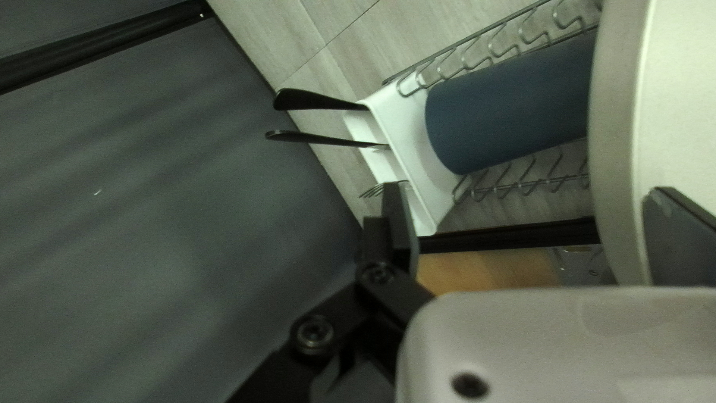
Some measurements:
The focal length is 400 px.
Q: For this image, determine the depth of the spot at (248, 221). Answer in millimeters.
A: 628 millimeters
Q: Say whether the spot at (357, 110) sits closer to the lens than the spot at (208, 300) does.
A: yes
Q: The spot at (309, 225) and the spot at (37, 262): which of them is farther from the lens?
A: the spot at (309, 225)
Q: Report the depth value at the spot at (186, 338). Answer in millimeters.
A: 539 millimeters
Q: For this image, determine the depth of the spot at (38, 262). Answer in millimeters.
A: 480 millimeters
